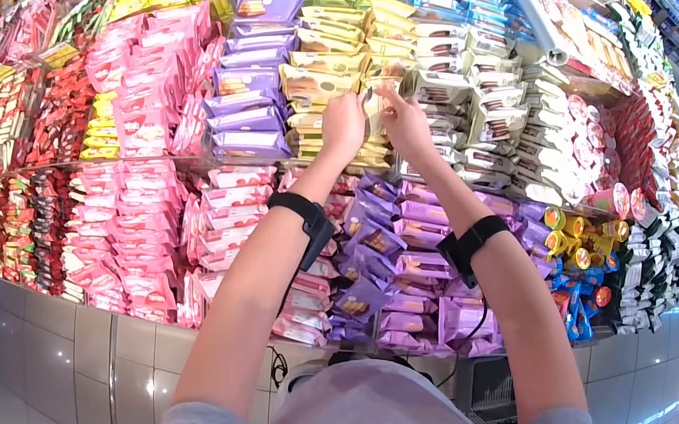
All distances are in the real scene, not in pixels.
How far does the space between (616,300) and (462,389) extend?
94.4 cm

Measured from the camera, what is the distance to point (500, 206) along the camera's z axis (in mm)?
489

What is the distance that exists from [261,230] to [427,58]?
0.397 meters

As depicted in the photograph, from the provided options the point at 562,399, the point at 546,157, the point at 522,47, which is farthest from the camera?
the point at 546,157

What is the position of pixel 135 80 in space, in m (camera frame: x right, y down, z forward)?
(-0.340, -0.233, 0.419)

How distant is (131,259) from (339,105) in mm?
421

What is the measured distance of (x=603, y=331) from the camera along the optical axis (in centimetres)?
52.4

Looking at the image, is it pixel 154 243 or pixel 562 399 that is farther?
pixel 154 243

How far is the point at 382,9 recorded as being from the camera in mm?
444

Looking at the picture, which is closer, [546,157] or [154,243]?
[154,243]

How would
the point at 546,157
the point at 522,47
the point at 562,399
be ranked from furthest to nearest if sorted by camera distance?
the point at 546,157, the point at 522,47, the point at 562,399

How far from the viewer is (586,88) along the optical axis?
0.564m

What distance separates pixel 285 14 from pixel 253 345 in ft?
1.521

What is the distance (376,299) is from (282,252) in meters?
0.237

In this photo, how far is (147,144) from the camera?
45.3 centimetres

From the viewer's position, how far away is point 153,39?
44.2 cm

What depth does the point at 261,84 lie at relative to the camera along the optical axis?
45.6cm

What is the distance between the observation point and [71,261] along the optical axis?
522 millimetres

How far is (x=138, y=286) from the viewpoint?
1.532 feet

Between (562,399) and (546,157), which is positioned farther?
(546,157)

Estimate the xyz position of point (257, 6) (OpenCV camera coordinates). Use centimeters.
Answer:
(-13.3, -34.3, 42.9)

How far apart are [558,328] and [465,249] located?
12.9 cm

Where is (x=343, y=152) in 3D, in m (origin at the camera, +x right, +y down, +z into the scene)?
(0.004, -0.073, 0.385)
